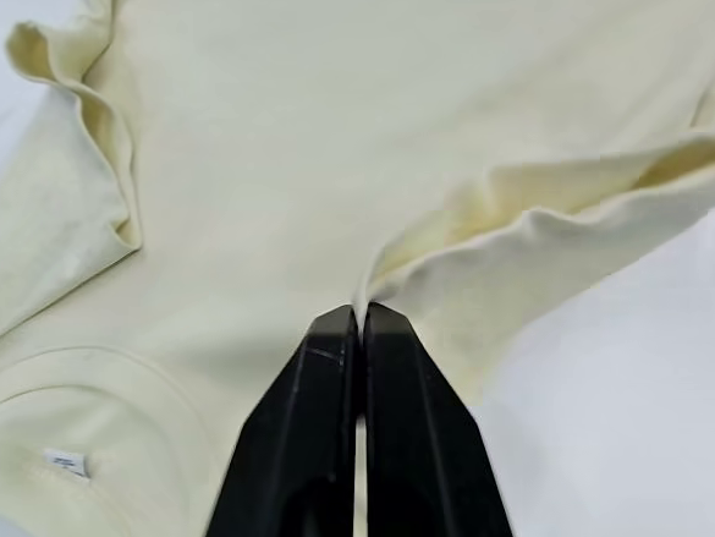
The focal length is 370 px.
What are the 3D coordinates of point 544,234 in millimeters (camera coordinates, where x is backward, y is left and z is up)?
(-112, -57, 10)

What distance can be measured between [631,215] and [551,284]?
0.100 feet

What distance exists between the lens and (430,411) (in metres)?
0.060

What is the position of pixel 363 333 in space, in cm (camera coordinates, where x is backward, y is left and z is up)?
(-8.3, -0.1, -1.5)

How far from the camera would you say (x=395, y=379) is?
6.5cm

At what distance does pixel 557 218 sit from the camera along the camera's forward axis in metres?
0.111

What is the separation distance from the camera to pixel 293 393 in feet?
0.209

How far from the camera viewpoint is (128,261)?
0.635 ft

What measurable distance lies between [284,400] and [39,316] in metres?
0.205

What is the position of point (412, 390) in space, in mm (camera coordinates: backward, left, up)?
(-63, -10, -21)

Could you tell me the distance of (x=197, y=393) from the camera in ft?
0.531

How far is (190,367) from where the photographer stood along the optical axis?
16.6cm

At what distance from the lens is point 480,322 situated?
0.117 metres

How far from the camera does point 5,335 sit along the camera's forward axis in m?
0.198
